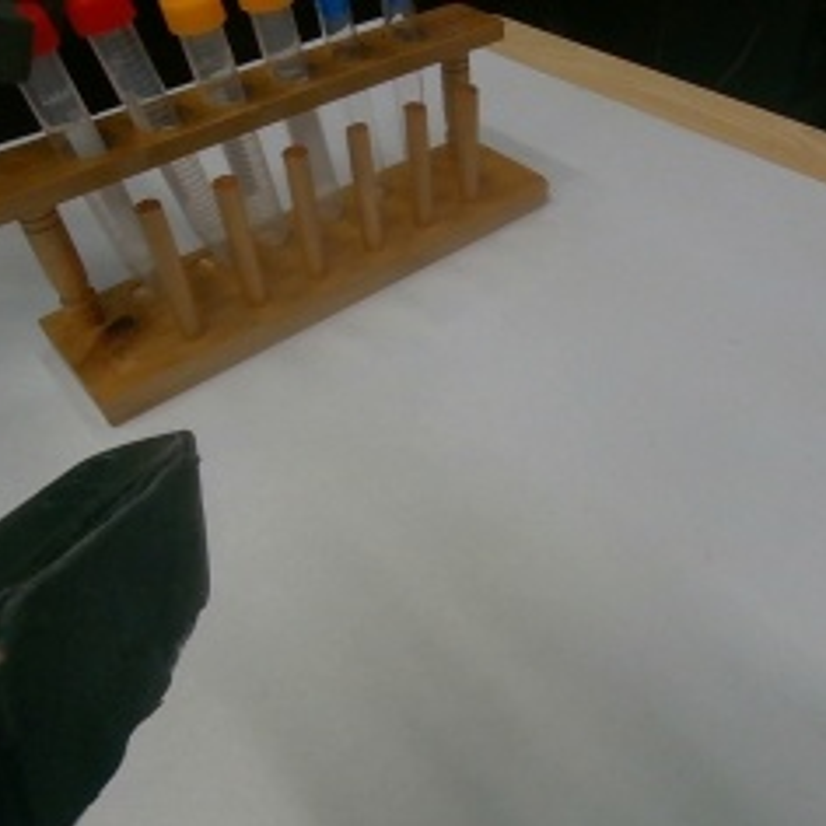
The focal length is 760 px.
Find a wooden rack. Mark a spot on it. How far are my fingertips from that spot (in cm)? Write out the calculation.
Where the fingertips would meet: at (549, 463), depth ≈ 11.2 cm
Wooden rack: at (148, 337), depth ≈ 31.0 cm
Forward = object depth - fingertip depth = 31.0 - 11.2 = 19.8 cm
Right of the fingertips ≈ -14.8 cm
Down from the fingertips ≈ -4.0 cm
Distance = √(forward² + right² + down²) = √(19.8² + (-14.8)² + (-4.0)²) = 25.0 cm
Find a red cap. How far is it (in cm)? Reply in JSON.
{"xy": [50, 40], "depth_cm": 24.8}
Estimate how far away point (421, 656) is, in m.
0.229
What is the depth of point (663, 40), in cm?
149.4
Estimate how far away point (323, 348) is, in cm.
32.7
